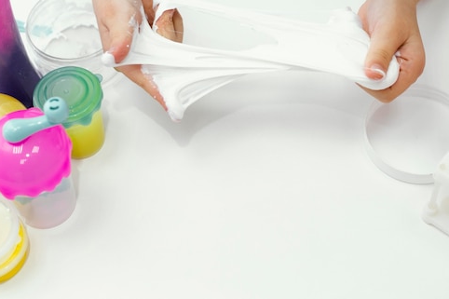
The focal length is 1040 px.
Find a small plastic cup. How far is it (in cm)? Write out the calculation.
Pixel: (31, 167)
Edge pixels: (7, 115), (57, 224)
Apparent span = √((57 - 7)² + (224 - 115)²) = 120 px
Physical span ≈ 8.7 cm
Depth = focal length · physical span / apparent span = 1040 · 8.7 / 120 = 75.4 cm
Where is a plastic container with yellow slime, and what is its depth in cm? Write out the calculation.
Pixel: (78, 106)
Edge pixels: (60, 68), (96, 152)
Apparent span = √((96 - 60)² + (152 - 68)²) = 91 px
Physical span ≈ 7.1 cm
Depth = focal length · physical span / apparent span = 1040 · 7.1 / 91 = 81.1 cm
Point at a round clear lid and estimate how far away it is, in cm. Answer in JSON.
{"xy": [413, 132], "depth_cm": 84.7}
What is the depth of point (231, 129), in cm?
84.5
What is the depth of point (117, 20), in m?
0.822
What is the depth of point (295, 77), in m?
0.873
